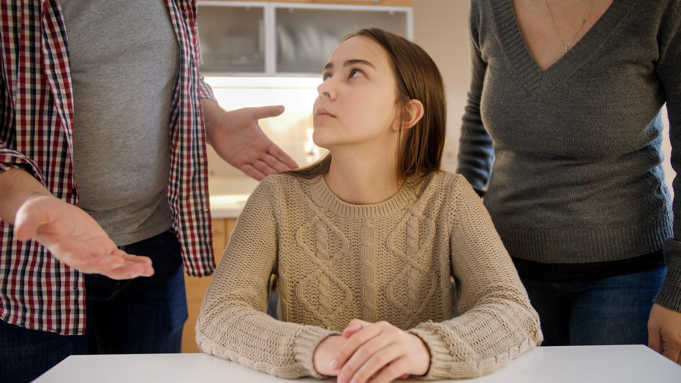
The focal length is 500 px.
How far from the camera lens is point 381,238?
1023 millimetres

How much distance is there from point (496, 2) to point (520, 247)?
559mm

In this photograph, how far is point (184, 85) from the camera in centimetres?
102

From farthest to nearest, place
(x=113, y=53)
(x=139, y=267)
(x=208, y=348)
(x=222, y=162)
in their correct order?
(x=222, y=162) > (x=113, y=53) > (x=208, y=348) > (x=139, y=267)

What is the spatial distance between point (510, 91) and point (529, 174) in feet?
0.60

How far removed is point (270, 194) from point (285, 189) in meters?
0.04

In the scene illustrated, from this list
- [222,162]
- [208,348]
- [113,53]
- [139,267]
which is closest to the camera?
[139,267]

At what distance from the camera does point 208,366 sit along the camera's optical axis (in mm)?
740

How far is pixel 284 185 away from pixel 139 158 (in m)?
0.30

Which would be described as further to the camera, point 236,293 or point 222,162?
point 222,162

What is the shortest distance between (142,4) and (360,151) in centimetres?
53

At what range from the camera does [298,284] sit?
102 centimetres

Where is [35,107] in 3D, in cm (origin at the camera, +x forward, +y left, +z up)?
(85, 52, 14)

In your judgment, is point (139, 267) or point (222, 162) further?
point (222, 162)

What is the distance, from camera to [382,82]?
1.09 meters

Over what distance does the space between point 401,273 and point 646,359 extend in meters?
0.43

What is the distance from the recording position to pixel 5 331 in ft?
2.92

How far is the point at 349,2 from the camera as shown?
263 centimetres

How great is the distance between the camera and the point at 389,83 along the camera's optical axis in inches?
43.2

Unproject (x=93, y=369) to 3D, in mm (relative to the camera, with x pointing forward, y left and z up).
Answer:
(710, 351, -253)

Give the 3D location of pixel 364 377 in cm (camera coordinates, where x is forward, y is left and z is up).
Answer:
(66, -3, -25)

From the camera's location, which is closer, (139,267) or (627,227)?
(139,267)

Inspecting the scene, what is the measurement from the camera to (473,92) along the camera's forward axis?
50.5 inches
